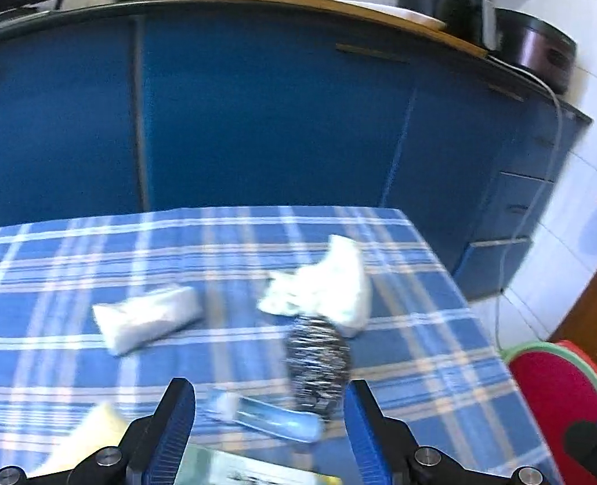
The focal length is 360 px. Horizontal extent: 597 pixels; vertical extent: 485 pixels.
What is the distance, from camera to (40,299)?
24.8 cm

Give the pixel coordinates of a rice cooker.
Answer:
(539, 49)

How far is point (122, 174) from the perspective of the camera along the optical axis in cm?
49.6

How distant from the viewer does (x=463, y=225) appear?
2.980 feet

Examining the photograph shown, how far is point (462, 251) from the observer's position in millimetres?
979

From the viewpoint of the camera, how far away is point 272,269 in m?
0.324

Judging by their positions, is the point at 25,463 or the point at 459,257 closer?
the point at 25,463

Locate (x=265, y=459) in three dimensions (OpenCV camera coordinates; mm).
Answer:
(-18, 126, 181)

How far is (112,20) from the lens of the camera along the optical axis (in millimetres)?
363

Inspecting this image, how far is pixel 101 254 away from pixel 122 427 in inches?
7.67

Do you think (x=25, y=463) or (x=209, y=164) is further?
(x=209, y=164)

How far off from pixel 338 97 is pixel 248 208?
0.287 m

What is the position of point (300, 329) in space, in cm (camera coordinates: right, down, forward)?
(0.1, 5.4, 22.1)

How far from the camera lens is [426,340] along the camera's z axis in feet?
0.916

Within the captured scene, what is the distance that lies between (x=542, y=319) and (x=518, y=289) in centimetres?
15.5

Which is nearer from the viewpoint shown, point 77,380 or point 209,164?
point 77,380

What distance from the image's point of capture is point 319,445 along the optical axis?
194 millimetres

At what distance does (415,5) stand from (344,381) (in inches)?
36.49
